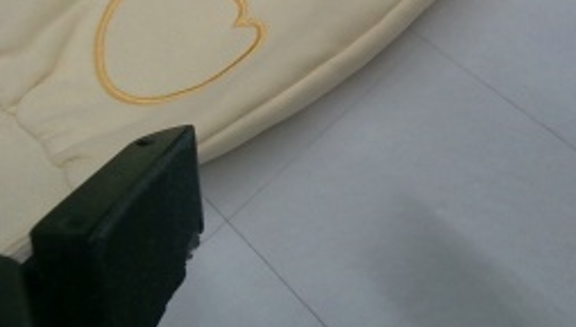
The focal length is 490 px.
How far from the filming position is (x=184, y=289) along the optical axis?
0.501 feet

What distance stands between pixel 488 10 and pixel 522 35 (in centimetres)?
1.6

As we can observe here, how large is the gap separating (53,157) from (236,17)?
0.08m

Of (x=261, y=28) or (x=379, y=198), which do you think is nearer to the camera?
(x=379, y=198)

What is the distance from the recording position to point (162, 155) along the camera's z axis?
0.288 feet

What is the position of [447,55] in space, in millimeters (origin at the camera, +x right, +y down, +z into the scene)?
(57, -39, 169)

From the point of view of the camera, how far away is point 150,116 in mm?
167

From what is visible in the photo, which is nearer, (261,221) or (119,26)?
(261,221)

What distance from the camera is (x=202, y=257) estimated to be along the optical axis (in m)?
0.16

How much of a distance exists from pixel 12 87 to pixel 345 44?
0.358ft

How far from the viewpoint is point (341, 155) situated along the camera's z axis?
16.1cm

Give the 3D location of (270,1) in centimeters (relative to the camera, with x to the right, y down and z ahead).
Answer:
(-0.6, -6.0, 18.1)

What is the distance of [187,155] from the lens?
9.4cm

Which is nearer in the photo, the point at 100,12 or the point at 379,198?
the point at 379,198

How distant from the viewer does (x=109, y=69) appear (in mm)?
176

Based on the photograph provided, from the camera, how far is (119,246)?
0.236ft

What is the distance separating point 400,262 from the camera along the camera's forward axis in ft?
0.48

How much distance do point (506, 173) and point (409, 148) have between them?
3.2 centimetres

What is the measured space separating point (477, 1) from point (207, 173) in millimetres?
117

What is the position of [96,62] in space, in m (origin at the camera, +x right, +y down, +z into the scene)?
(-0.065, -0.035, 0.177)

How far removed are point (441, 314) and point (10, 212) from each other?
13.6cm
